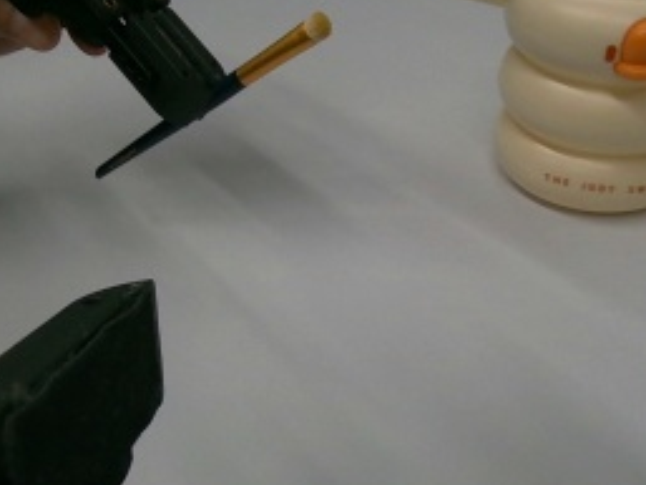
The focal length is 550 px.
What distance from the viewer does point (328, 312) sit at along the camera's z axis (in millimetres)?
237

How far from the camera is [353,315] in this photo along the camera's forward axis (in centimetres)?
23.4

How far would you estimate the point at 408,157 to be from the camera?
31.8 centimetres

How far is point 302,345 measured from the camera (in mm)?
225

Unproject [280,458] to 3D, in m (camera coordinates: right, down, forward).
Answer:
(-0.015, 0.076, 0.190)

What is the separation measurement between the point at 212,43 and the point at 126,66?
0.285 m

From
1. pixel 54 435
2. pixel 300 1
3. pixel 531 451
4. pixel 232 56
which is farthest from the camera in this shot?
pixel 300 1

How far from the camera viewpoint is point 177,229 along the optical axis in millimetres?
297

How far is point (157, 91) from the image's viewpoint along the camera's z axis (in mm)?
225

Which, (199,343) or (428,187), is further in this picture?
(428,187)

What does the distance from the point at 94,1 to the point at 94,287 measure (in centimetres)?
13.0

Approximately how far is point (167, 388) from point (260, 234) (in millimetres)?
93

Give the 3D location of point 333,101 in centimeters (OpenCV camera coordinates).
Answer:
(0.8, -9.7, 38.1)

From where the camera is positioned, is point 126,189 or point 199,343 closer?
point 199,343

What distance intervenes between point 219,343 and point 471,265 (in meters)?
0.116

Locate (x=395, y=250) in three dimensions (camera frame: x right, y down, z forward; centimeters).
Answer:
(3.5, 0.4, 26.0)

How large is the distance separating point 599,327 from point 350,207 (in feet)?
0.441

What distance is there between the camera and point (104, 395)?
73 mm

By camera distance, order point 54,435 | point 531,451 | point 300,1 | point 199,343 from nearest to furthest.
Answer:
point 54,435 → point 531,451 → point 199,343 → point 300,1

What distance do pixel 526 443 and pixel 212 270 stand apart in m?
0.161

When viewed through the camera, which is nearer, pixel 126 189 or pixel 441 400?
pixel 441 400

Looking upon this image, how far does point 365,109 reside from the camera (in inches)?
14.43

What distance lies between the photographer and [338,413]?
0.200 meters
